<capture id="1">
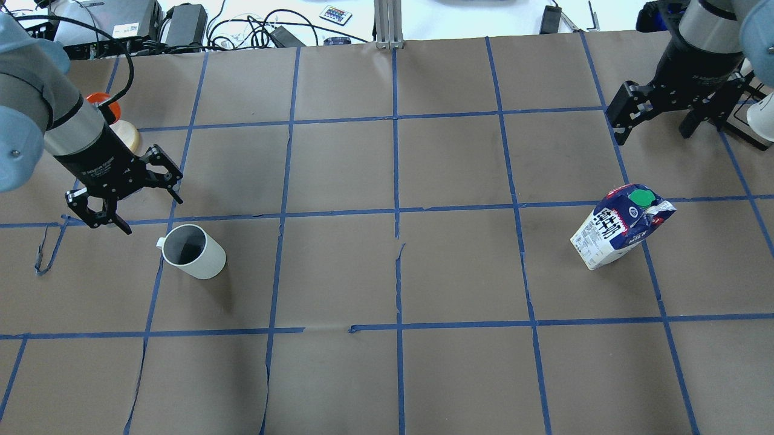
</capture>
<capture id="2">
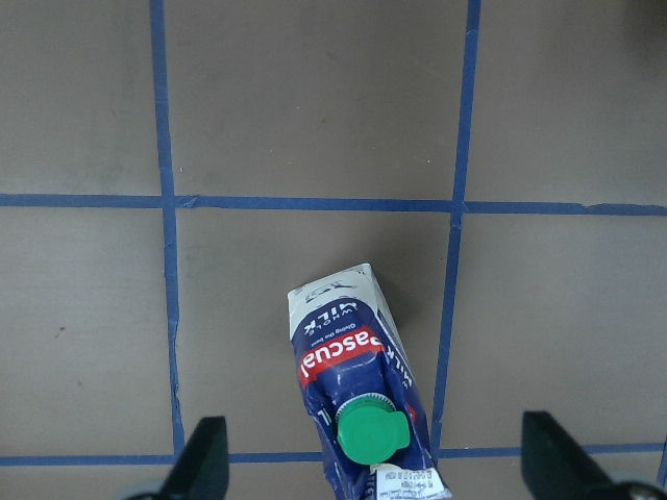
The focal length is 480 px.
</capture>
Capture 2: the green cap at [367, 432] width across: 34 millimetres
